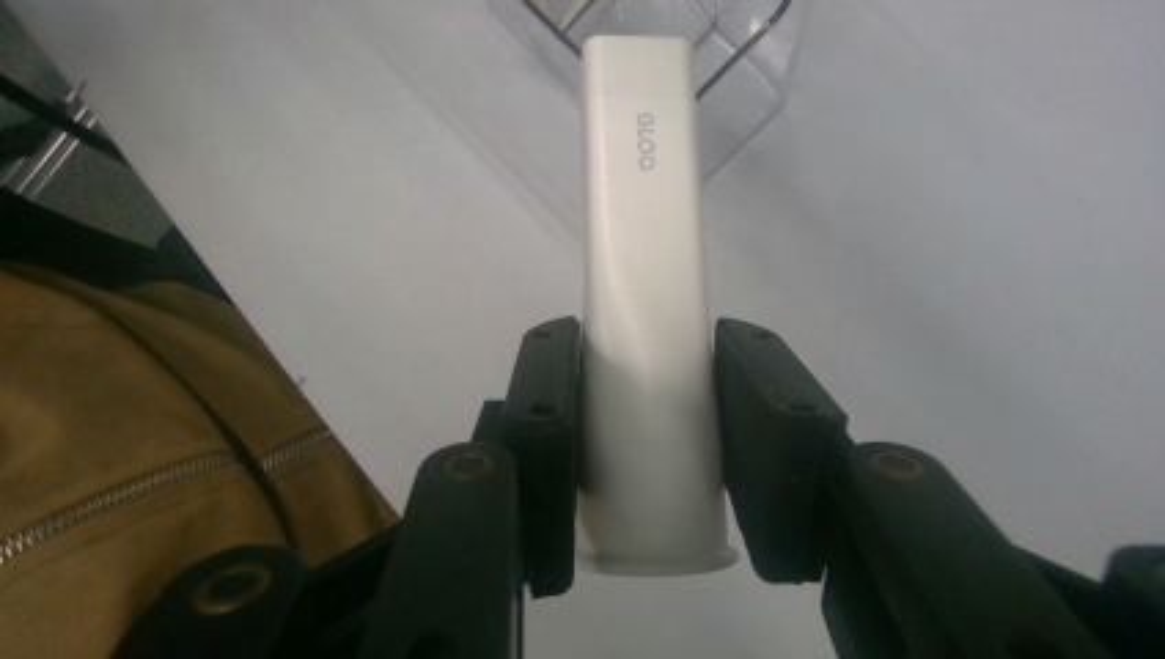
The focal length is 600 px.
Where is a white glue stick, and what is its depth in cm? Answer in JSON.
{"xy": [652, 481], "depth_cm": 8.8}
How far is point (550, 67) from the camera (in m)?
0.252
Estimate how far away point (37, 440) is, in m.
0.237
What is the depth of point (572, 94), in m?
0.250
